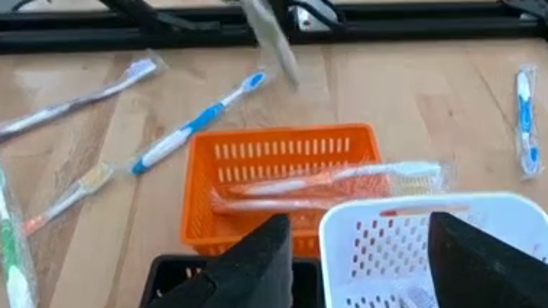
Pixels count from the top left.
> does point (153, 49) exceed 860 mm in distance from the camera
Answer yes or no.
no
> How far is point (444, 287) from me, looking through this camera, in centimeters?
9.1 cm
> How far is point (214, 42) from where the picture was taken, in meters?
0.586 m
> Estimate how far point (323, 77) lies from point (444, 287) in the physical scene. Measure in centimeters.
46.7 cm
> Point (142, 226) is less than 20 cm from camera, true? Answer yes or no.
no
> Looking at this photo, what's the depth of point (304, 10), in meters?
0.586 m
